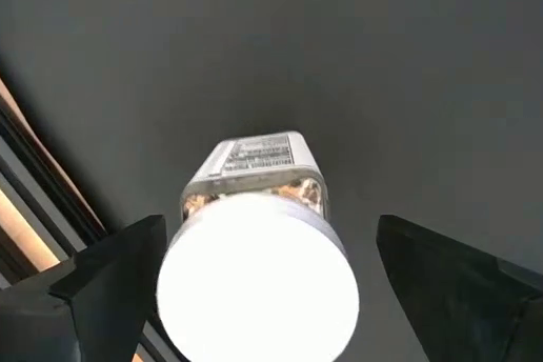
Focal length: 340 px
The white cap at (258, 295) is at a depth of 7.2 centimeters.
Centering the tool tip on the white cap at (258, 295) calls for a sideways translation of 0.6 centimeters left.
